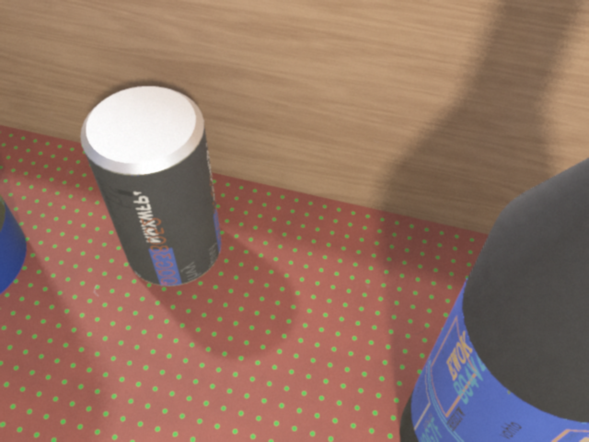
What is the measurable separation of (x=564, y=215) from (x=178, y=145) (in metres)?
0.201

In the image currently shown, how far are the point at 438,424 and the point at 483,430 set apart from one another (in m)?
0.036

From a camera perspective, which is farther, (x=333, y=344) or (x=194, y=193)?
(x=333, y=344)

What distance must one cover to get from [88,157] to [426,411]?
0.696ft

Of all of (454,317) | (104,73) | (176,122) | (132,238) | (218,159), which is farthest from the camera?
(218,159)

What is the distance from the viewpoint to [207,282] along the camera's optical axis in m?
0.402

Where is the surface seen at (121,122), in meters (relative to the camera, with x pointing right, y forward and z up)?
(-0.093, 0.319, 0.053)

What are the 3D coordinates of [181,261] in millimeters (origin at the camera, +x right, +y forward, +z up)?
(-71, 374, -25)

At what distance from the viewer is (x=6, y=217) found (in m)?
0.386

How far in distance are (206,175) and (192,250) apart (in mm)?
56

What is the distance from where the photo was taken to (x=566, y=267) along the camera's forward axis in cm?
16.7

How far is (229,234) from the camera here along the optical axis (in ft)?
1.396

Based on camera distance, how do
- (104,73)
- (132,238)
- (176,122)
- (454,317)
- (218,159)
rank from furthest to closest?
(218,159) > (104,73) > (132,238) > (176,122) > (454,317)

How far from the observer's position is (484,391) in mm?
219

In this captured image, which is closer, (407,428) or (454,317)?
(454,317)

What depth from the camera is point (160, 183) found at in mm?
312

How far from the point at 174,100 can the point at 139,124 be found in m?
0.025

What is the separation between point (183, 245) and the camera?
36.3 centimetres

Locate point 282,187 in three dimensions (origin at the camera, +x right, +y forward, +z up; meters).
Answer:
(-0.009, 0.451, 0.026)

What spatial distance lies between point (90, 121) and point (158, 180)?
52 mm

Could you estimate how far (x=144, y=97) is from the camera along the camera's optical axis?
1.086 ft

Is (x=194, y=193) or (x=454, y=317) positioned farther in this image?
(x=194, y=193)

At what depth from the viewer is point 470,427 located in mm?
243
